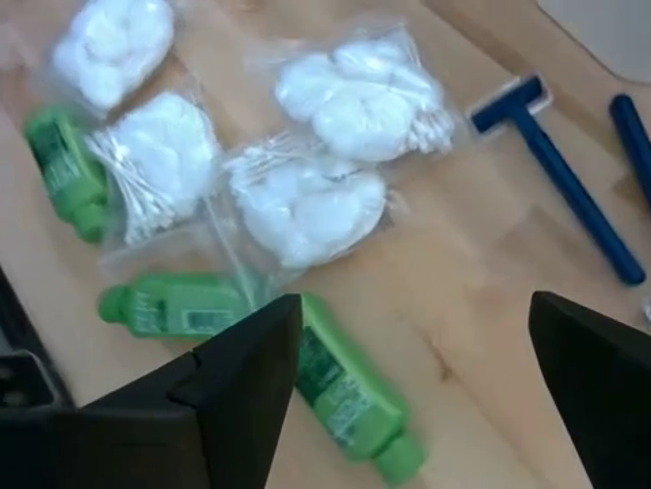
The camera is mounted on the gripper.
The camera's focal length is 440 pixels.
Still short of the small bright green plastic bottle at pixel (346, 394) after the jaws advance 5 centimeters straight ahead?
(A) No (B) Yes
(B) Yes
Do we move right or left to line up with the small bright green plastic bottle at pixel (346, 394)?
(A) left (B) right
(A) left
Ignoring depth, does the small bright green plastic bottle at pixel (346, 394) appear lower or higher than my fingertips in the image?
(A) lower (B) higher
(A) lower
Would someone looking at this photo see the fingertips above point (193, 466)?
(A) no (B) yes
(B) yes
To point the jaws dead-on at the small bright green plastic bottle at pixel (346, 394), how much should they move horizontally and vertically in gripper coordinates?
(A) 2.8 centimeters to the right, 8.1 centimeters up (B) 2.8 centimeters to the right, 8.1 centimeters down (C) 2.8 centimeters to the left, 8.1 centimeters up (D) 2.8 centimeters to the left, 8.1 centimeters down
(D) 2.8 centimeters to the left, 8.1 centimeters down
